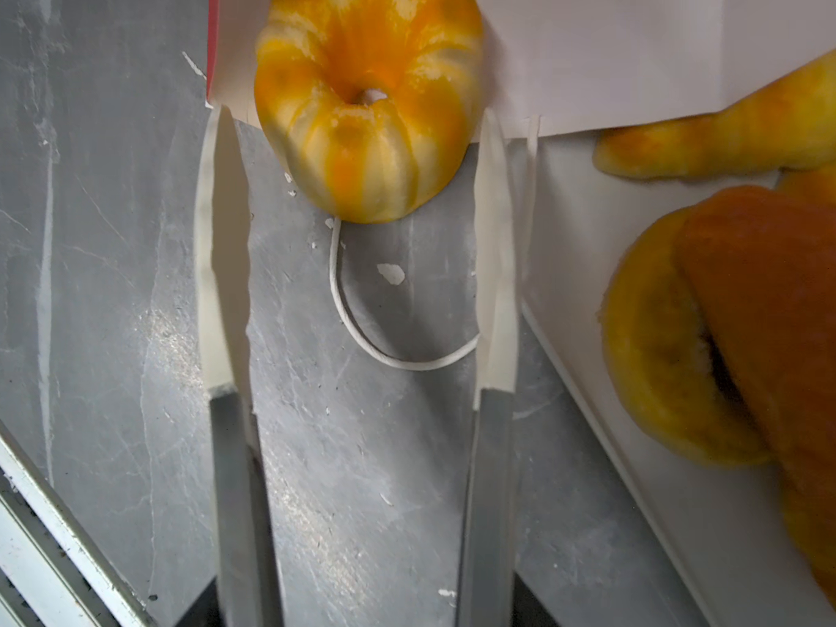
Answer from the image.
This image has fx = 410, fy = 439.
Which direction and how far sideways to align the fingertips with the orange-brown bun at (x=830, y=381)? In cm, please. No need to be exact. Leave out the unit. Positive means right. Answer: 14
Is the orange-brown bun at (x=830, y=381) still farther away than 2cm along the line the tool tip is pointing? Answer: Yes.
